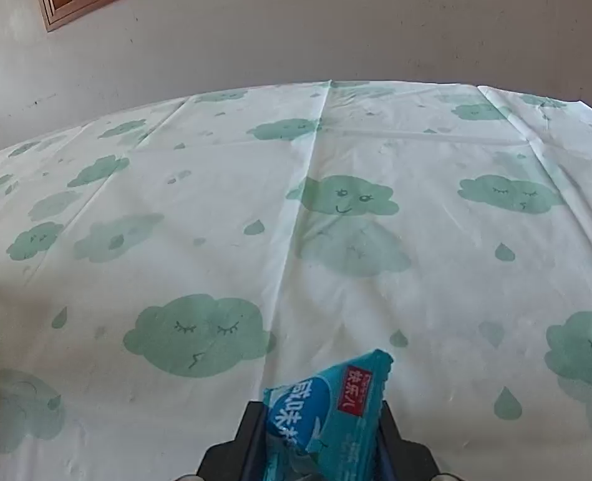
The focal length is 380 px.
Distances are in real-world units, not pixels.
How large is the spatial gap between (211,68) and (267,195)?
3.236 ft

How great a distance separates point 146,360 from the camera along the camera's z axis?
0.151 meters

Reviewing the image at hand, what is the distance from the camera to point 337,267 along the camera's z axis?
0.179 m

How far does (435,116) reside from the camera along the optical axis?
12.42 inches

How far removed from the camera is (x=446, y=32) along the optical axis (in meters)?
0.878

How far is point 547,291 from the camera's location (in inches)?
5.96

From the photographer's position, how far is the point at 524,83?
0.898 meters

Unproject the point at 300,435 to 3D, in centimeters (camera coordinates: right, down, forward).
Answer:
(0.1, 4.9, 8.7)

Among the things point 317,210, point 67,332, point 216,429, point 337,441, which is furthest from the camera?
point 317,210

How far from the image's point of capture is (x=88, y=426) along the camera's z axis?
12.8 centimetres

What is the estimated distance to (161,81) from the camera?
1097 millimetres

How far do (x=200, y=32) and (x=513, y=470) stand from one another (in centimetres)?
118.8

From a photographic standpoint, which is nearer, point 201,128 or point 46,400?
point 46,400

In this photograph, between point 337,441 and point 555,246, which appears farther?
point 555,246

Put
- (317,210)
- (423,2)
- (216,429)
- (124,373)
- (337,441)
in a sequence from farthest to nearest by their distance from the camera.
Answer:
1. (423,2)
2. (317,210)
3. (124,373)
4. (216,429)
5. (337,441)

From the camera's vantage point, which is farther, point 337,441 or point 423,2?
point 423,2

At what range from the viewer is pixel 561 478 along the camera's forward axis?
0.087 metres

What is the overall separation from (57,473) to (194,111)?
37.7 centimetres

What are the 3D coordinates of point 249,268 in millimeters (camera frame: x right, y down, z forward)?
(-23, 14, 187)

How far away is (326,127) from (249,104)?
12.0 centimetres

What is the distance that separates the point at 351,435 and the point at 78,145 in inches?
18.20

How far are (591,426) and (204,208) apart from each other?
0.235m

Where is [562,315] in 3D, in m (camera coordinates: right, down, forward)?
(0.119, 0.028, 0.139)
